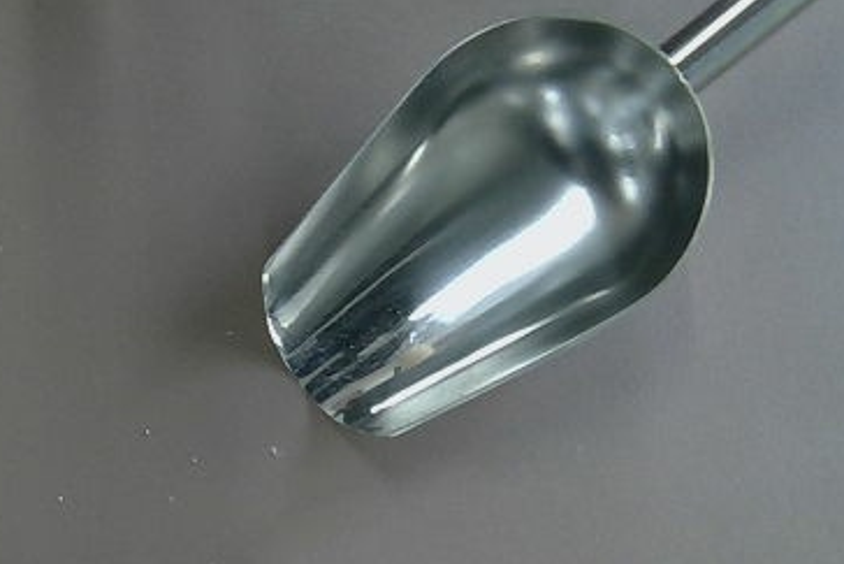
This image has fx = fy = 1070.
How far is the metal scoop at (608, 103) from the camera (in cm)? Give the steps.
True span: about 7.8 cm
Edge pixels: (551, 16), (694, 231)
Span in pixels = sqrt((694 - 551)^2 + (231 - 16)^2) = 258 px
Distance = focal length * true span / span in pixels = 1070 * 7.8 / 258 = 32.3 cm
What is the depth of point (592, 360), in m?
0.36
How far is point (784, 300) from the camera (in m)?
0.35
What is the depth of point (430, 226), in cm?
33.8
